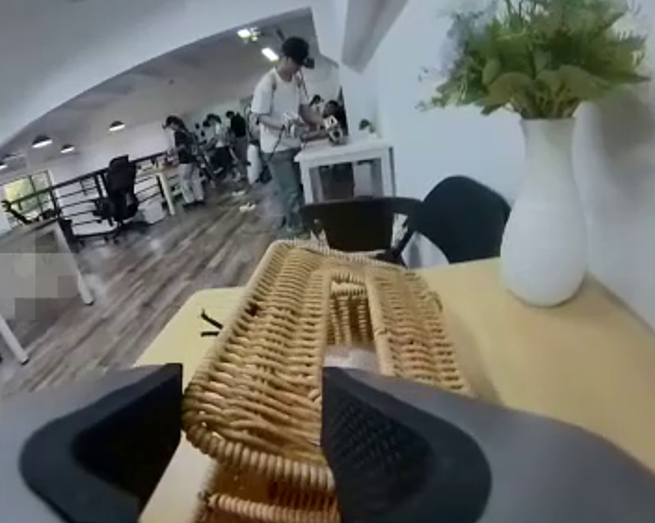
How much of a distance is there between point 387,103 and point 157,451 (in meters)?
1.744

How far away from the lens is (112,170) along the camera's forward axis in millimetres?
2541

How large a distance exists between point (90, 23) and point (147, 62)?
40.90 inches

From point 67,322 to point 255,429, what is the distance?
2.345m

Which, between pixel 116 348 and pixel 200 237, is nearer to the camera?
pixel 116 348

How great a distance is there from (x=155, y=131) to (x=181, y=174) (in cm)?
100.7

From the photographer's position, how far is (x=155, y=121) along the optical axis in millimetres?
3708

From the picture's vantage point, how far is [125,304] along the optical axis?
1.681m

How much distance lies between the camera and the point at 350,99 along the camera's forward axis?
2.506 m

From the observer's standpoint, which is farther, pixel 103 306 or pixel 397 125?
pixel 103 306

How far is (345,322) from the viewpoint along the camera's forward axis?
0.854 feet

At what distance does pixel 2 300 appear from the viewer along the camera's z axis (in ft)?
4.269

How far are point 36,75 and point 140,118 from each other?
6.000 feet

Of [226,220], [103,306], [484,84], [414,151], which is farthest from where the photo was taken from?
[226,220]

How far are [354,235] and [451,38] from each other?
2.952 ft

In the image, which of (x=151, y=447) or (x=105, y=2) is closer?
(x=151, y=447)

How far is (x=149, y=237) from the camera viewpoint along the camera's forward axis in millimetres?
2958

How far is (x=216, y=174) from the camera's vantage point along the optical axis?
4554 millimetres

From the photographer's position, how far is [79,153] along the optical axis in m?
3.626

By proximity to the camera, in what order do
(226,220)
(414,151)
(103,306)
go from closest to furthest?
(414,151) → (103,306) → (226,220)

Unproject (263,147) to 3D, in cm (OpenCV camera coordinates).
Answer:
(-45.6, -85.2, 194.4)

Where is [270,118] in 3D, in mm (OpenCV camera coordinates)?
(-372, -1031, 1823)

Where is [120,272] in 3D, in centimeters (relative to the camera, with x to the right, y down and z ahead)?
(-192.0, 14.5, 215.4)
